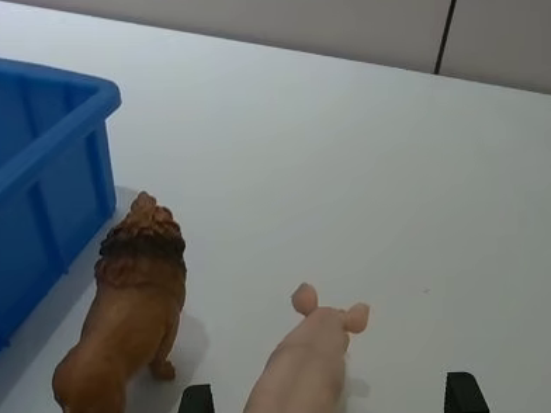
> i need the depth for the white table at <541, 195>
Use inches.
14.3 inches
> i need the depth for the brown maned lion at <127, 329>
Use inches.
7.6 inches
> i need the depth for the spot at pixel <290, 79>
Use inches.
18.9 inches
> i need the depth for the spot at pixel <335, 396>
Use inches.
7.9 inches
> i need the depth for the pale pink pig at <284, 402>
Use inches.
7.4 inches
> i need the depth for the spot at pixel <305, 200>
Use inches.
13.6 inches
